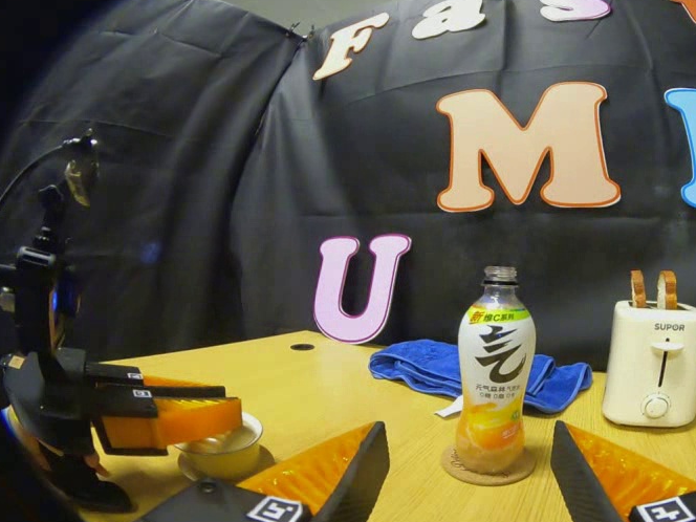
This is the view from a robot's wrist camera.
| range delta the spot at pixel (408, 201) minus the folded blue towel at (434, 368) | 28.0 cm |
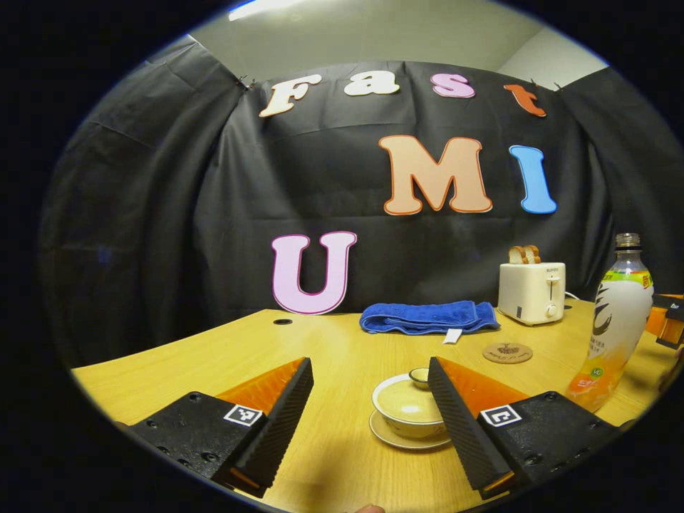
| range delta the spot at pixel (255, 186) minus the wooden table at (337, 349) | 45.4 cm |
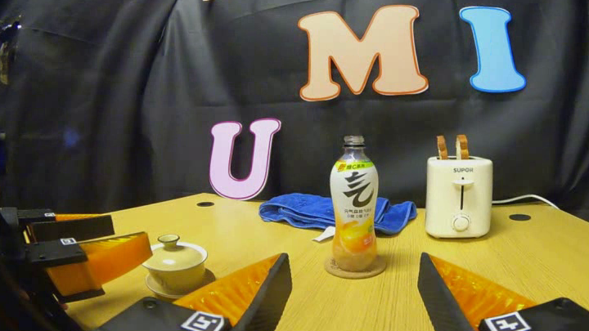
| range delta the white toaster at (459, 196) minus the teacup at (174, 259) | 13.6 cm |
